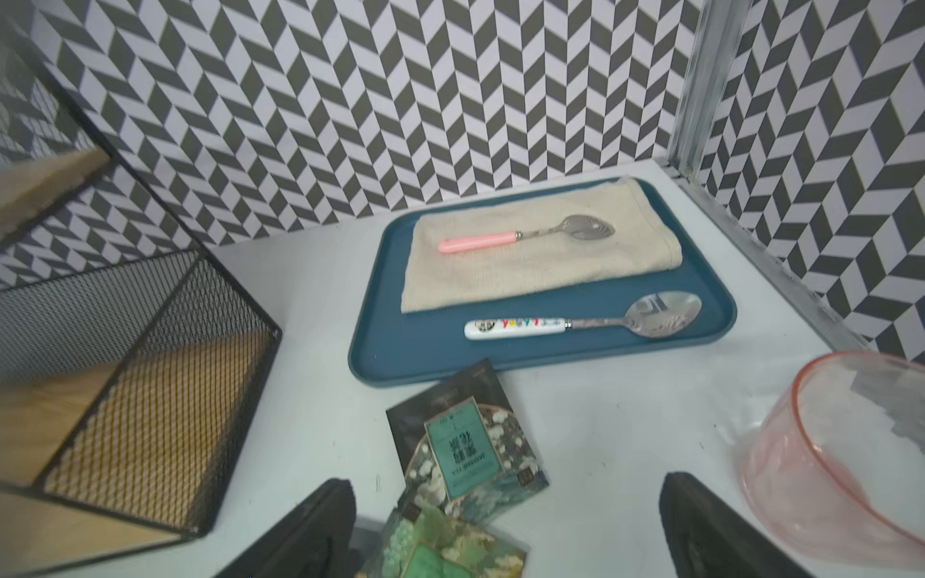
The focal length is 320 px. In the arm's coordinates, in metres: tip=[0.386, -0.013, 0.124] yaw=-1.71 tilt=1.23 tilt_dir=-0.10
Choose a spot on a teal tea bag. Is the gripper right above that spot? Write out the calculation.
Teal tea bag: at (465, 450)
Spot straight below the gripper: (513, 555)
Error right in the image ≈ -0.027 m
Error up in the image ≈ 0.052 m
Image right, in the arm's axes = (cos(yaw), sin(yaw)) = (cos(-1.71), sin(-1.71)) = (-0.139, -0.990)
Image up, in the arm's axes = (-sin(yaw), cos(yaw)) = (0.990, -0.139)
Move = error right · image right + error up · image up = -0.027 · (-0.139, -0.990) + 0.052 · (0.990, -0.139) = (0.055, 0.020) m
New position = tip + move = (0.386, -0.013) + (0.055, 0.020) = (0.441, 0.007) m
Length of the move = √(0.055² + 0.020²) = 0.059 m
Lined up (within 0.02 m)? 0.059 ≥ 0.02, so no
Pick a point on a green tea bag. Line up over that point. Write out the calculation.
Green tea bag: at (450, 550)
Spot straight below the gripper: (513, 555)
Error right in the image ≈ -0.033 m
Error up in the image ≈ 0.000 m
Image right, in the arm's axes = (cos(yaw), sin(yaw)) = (cos(-1.71), sin(-1.71)) = (-0.139, -0.990)
Image up, in the arm's axes = (-sin(yaw), cos(yaw)) = (0.990, -0.139)
Move = error right · image right + error up · image up = -0.033 · (-0.139, -0.990) + 0.000 · (0.990, -0.139) = (0.005, 0.033) m
New position = tip + move = (0.386, -0.013) + (0.005, 0.033) = (0.391, 0.020) m
Length of the move = √(0.005² + 0.033²) = 0.033 m
Already lined up (within 0.02 m)? 0.033 ≥ 0.02, so no
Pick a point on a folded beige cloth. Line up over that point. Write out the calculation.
Folded beige cloth: at (541, 280)
Spot straight below the gripper: (513, 555)
Error right in the image ≈ 0.041 m
Error up in the image ≈ 0.196 m
Image right, in the arm's axes = (cos(yaw), sin(yaw)) = (cos(-1.71), sin(-1.71)) = (-0.139, -0.990)
Image up, in the arm's axes = (-sin(yaw), cos(yaw)) = (0.990, -0.139)
Move = error right · image right + error up · image up = 0.041 · (-0.139, -0.990) + 0.196 · (0.990, -0.139) = (0.188, -0.068) m
New position = tip + move = (0.386, -0.013) + (0.188, -0.068) = (0.574, -0.081) m
Length of the move = √(0.188² + (-0.068)²) = 0.200 m
Already lined up (within 0.02 m)? 0.200 ≥ 0.02, so no
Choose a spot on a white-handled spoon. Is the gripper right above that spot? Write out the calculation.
White-handled spoon: at (515, 327)
Spot straight below the gripper: (513, 555)
Error right in the image ≈ 0.012 m
Error up in the image ≈ 0.144 m
Image right, in the arm's axes = (cos(yaw), sin(yaw)) = (cos(-1.71), sin(-1.71)) = (-0.139, -0.990)
Image up, in the arm's axes = (-sin(yaw), cos(yaw)) = (0.990, -0.139)
Move = error right · image right + error up · image up = 0.012 · (-0.139, -0.990) + 0.144 · (0.990, -0.139) = (0.141, -0.032) m
New position = tip + move = (0.386, -0.013) + (0.141, -0.032) = (0.527, -0.045) m
Length of the move = √(0.141² + (-0.032)²) = 0.145 m
Lined up (within 0.02 m)? 0.145 ≥ 0.02, so no
